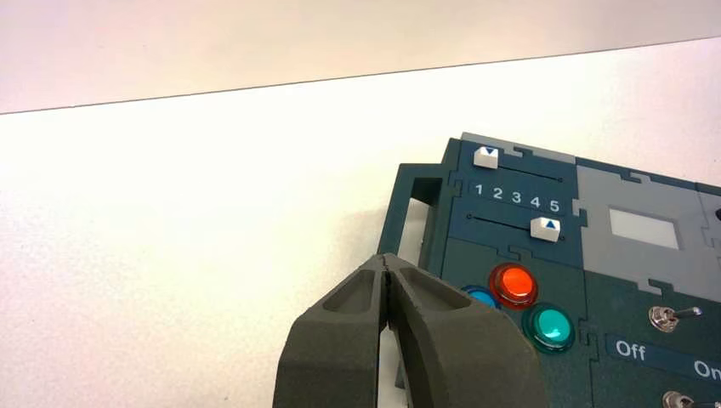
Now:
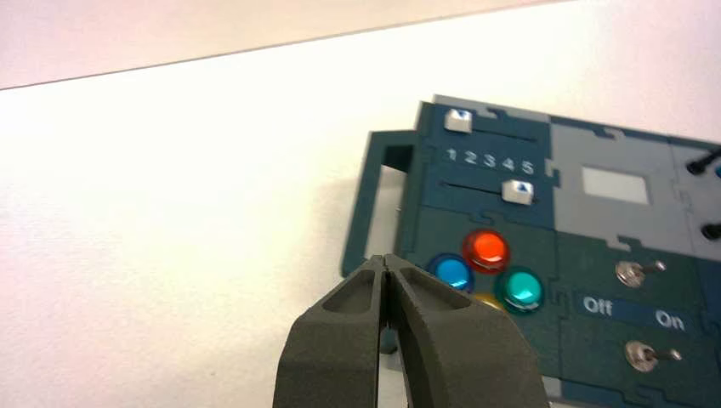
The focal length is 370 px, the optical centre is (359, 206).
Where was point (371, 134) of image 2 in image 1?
[400, 167]
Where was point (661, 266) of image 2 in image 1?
[697, 312]
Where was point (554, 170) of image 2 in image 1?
[581, 210]
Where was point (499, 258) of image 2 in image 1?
[527, 294]
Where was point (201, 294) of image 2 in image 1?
[221, 315]
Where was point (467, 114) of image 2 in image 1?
[495, 151]
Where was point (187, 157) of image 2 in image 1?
[217, 180]
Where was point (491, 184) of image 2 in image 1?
[518, 219]
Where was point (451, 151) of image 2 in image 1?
[479, 186]
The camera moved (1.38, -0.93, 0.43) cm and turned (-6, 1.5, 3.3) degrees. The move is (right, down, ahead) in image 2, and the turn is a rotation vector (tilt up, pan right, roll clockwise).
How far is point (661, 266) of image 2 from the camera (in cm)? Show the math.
In image 1: (697, 312)
Lens distortion: small
Corrected for the turn = (697, 312) rotated by (6, -1.5, -3.3) degrees = (677, 251)
Shift in x = 677 − 661 = 16 px
Pixels from centre = 677 − 359 = 318 px
Depth = (focal length × move right − pixels from centre × move ahead) / shift = (370 × 1.38 − 318 × 0.43) / 16 = (510.6 − 136.74) / 16 = 373.86 / 16 = 23.4 cm
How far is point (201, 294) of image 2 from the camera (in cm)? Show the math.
In image 1: (221, 315)
Lens distortion: small
Corrected for the turn = (221, 315) rotated by (6, -1.5, -3.3) degrees = (219, 283)
Shift in x = 219 − 201 = 18 px
Pixels from centre = 219 − 359 = -140 px
Depth = (focal length × move right − pixels from centre × move ahead) / shift = (370 × 1.38 − (-140) × 0.43) / 18 = (510.6 − (-60.2)) / 18 = 570.8 / 18 = 31.7 cm
